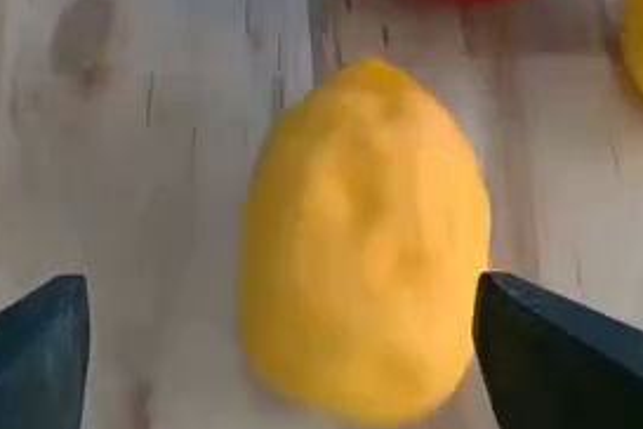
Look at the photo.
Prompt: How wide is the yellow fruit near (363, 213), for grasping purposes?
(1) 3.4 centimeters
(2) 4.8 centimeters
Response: 2

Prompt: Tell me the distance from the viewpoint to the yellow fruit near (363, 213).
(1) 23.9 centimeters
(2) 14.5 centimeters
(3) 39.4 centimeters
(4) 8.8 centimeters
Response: 2

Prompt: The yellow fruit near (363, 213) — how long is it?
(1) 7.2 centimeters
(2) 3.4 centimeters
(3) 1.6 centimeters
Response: 1

